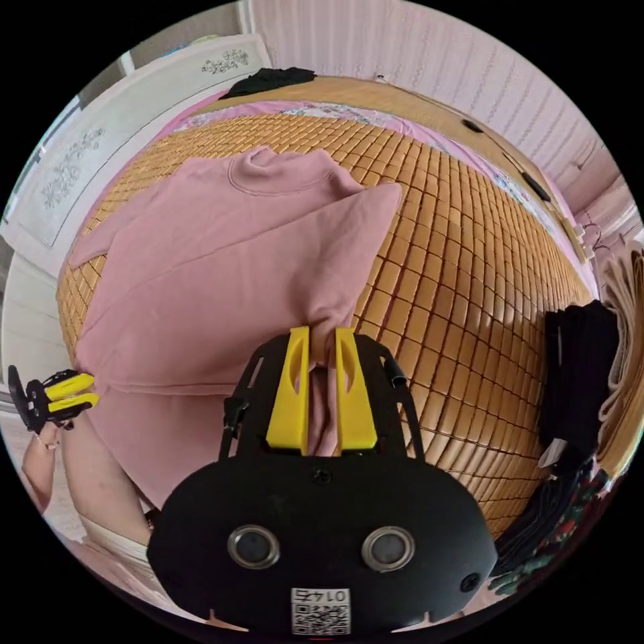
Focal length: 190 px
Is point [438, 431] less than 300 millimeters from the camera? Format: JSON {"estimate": true}
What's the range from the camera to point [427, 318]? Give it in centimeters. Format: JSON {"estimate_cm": 19.0}
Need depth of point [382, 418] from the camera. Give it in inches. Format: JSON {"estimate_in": 2.6}
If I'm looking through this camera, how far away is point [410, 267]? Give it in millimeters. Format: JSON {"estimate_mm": 203}
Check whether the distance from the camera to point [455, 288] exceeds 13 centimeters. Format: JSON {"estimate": true}
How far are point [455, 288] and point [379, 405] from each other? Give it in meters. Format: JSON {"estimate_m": 0.208}
